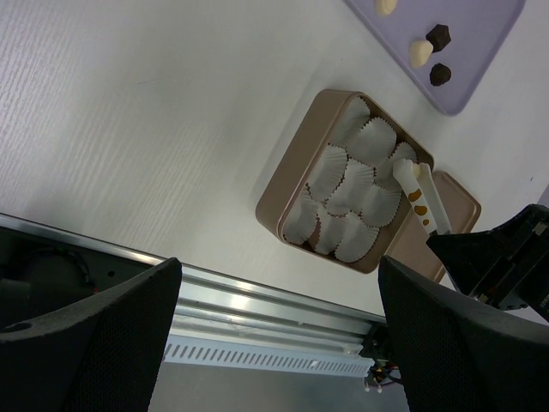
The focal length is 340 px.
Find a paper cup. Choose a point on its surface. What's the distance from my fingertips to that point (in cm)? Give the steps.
Where the fingertips would meet: pixel (275, 250), depth ≈ 14.9 cm
Paper cup: pixel (327, 175), depth ≈ 39.8 cm
Forward = object depth − fingertip depth = 39.8 − 14.9 = 24.9 cm
Right of the fingertips ≈ 5.8 cm
Down from the fingertips ≈ -5.7 cm
Total distance = √(forward² + right² + down²) = √(24.9² + 5.8² + (-5.7)²) = 26.2 cm
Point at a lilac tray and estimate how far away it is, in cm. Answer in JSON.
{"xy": [479, 23], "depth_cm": 47.5}
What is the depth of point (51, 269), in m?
0.261
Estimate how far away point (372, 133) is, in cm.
41.3
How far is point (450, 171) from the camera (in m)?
0.569
